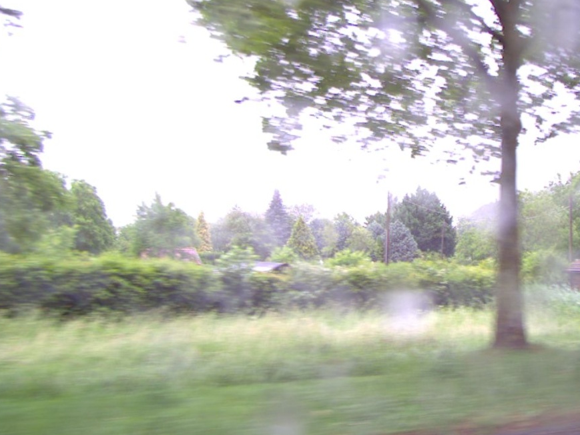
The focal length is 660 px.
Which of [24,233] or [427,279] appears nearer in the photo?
[24,233]

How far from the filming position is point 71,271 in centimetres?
2143

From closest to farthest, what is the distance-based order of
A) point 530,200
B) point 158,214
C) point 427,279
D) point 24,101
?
point 24,101 → point 427,279 → point 158,214 → point 530,200

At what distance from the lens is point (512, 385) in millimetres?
7085

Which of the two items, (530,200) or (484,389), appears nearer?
(484,389)

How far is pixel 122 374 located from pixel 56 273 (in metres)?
7.79

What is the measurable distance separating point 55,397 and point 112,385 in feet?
3.47

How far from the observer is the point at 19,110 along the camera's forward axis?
87.9 feet

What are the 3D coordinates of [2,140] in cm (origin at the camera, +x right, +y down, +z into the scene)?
(-1067, -272, 2714)

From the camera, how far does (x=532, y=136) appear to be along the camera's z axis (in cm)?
1600

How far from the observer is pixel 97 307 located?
71.0 feet

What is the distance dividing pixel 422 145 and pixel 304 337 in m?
6.28

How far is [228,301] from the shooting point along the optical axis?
2486 centimetres

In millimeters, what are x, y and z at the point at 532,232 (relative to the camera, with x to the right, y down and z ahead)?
(28023, 1544, 72737)

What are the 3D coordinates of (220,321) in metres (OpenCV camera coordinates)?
(-2.14, 3.19, 21.14)

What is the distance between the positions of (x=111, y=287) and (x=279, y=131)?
9.80 m

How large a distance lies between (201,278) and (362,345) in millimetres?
7633

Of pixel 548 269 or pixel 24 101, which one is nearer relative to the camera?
pixel 24 101

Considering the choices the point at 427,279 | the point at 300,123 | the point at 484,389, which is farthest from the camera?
the point at 427,279

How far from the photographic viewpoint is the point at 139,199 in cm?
4958

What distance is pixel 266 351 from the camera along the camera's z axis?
1568 cm

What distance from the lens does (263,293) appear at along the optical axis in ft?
82.6

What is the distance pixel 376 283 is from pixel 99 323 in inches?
461
